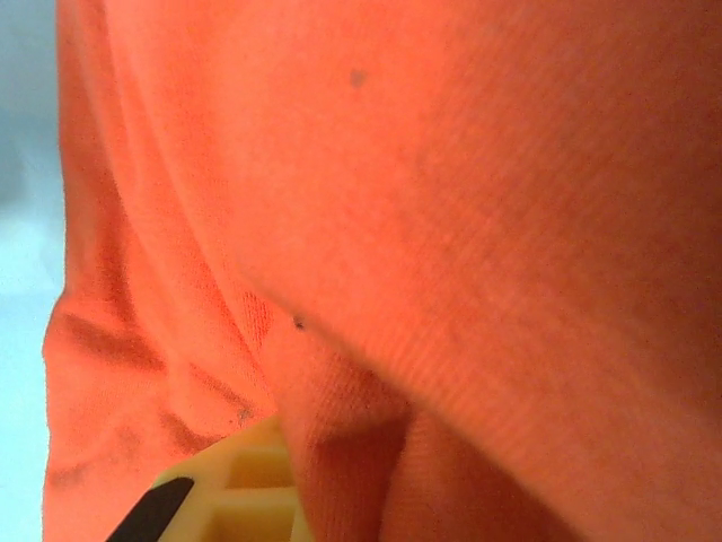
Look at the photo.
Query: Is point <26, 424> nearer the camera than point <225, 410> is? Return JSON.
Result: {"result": false}
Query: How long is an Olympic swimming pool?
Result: 50 metres
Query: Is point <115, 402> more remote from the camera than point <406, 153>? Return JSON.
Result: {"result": true}
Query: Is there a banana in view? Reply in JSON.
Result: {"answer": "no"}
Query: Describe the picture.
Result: A close-up of folded, bright orange fabric with a few dark specks, with a yellow and black gripper part at the bottom and a pale blue surface on the left.
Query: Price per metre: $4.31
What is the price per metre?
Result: The price is $4.31 per metre.
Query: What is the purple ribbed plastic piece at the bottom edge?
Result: It's yellow, likely a gripper finger.
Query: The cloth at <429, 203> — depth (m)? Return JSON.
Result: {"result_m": 0.054}
